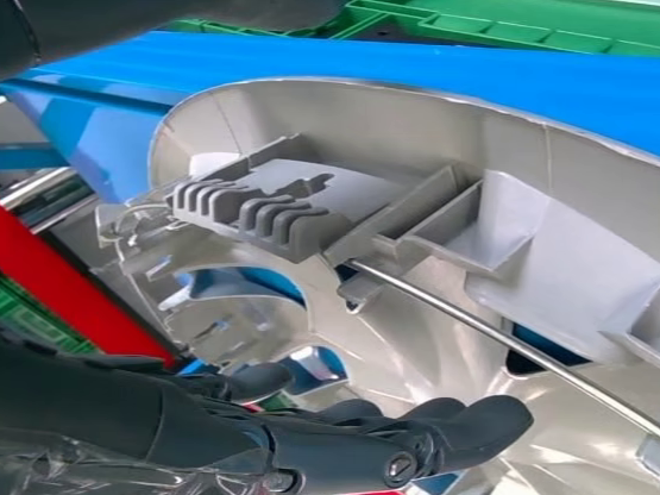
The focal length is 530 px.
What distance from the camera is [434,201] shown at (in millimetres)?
137

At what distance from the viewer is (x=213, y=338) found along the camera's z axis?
32.2 cm

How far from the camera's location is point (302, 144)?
0.567ft

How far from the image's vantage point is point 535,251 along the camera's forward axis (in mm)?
124

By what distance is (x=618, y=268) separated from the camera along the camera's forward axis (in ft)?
0.382

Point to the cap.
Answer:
(536,268)

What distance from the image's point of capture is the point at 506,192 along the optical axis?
0.424 ft

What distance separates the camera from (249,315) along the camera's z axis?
1.075 ft

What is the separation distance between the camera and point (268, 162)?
0.169 m
